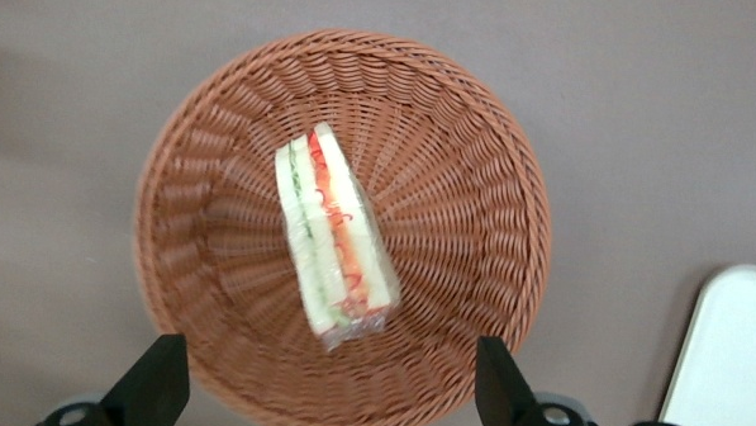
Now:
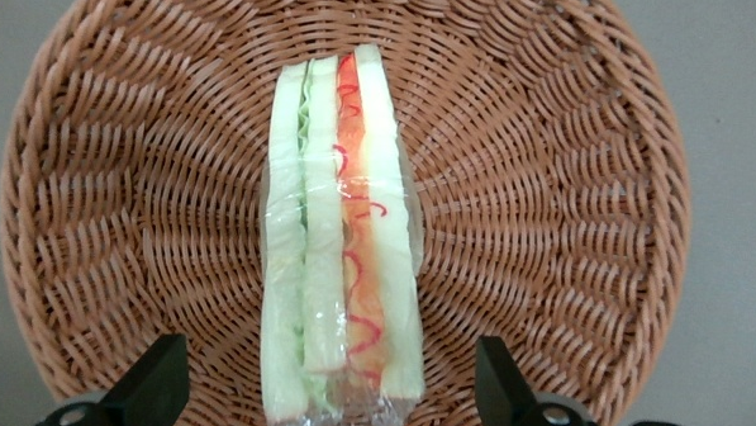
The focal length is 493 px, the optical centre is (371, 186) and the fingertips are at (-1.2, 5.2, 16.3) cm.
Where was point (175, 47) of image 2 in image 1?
[209, 156]
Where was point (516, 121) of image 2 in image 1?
[427, 138]
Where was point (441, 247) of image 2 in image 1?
[404, 230]
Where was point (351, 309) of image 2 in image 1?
[344, 271]
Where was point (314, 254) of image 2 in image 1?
[318, 249]
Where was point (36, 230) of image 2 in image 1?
[160, 287]
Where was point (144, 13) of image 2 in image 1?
[189, 144]
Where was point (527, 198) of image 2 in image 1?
[449, 184]
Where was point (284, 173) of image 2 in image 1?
[292, 213]
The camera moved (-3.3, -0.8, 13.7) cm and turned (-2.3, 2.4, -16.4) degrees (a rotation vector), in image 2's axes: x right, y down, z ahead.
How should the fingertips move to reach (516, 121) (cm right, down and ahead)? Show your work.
In image 1: (427, 138)
Lens distortion: small
Corrected for the turn = (427, 138) rotated by (2.3, -2.4, 16.4) degrees = (421, 133)
Shift in x = 421 − 516 = -95 px
Pixels from centre = 421 − 371 = 50 px
Depth = (focal length × move right − pixels from centre × move ahead) ÷ shift = (493 × (-3.3) − 50 × 13.7) ÷ (-95) = (-1626.9 − 685) ÷ (-95) = -2311.9 ÷ (-95) = 24.3 cm
Right of the camera = (x − centre x) × depth ÷ focal length = (516 − 371) × 24.3 ÷ 493 = 7.1 cm
Down from the camera = (y − centre y) × depth ÷ focal length = (121 − 186) × 24.3 ÷ 493 = -3.2 cm
Offset = (right, down, depth) − fingertips = (7.1, -3.2, 24.3) − (-1.2, 5.2, 16.3) = (8.3, -8.4, 8.0) cm
If I closed now, would that point be between the fingertips? no
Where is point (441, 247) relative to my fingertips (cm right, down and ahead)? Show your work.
In image 1: (404, 230)
Lens distortion: small
Corrected for the turn = (404, 230) rotated by (2.3, -2.4, 16.4) degrees = (373, 215)
Shift in x = 373 − 441 = -68 px
Pixels from centre = 373 − 371 = 2 px
Depth = (focal length × move right − pixels from centre × move ahead) ÷ shift = (493 × (-3.3) − 2 × 13.7) ÷ (-68) = (-1626.9 − 27.4) ÷ (-68) = -1654.3 ÷ (-68) = 24.3 cm
Right of the camera = (x − centre x) × depth ÷ focal length = (441 − 371) × 24.3 ÷ 493 = 3.5 cm
Down from the camera = (y − centre y) × depth ÷ focal length = (247 − 186) × 24.3 ÷ 493 = 3.0 cm
Offset = (right, down, depth) − fingertips = (3.5, 3.0, 24.3) − (-1.2, 5.2, 16.3) = (4.7, -2.2, 8.0) cm
If I closed now, would that point be between the fingertips? no
